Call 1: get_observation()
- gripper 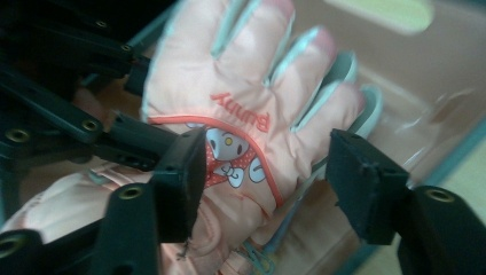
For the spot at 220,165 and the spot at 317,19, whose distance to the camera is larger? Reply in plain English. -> Seen from the camera, of the spot at 220,165 and the spot at 317,19 the further one is the spot at 317,19.
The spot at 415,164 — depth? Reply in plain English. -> The estimated depth of the spot at 415,164 from the camera is 17.1 cm.
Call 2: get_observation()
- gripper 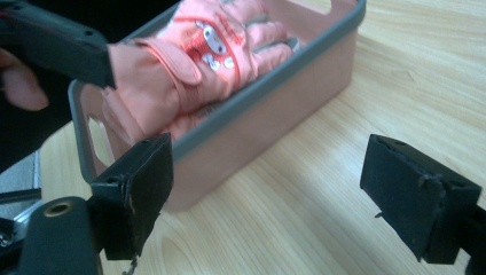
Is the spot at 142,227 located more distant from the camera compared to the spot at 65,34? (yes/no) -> no
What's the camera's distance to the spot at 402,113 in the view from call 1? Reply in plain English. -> From the look of it, the spot at 402,113 in the view from call 1 is 18.7 cm from the camera.
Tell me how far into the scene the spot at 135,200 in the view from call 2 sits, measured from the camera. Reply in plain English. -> Relative to the camera, the spot at 135,200 in the view from call 2 sits at a depth of 6.5 cm.
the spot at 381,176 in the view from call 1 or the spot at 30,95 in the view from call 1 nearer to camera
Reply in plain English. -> Of the spot at 30,95 in the view from call 1 and the spot at 381,176 in the view from call 1, the one nearer the lens is the spot at 381,176 in the view from call 1.
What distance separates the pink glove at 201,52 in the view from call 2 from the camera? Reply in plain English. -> From the lens, the pink glove at 201,52 in the view from call 2 is about 21.8 cm away.
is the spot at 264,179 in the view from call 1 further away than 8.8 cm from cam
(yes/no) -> yes
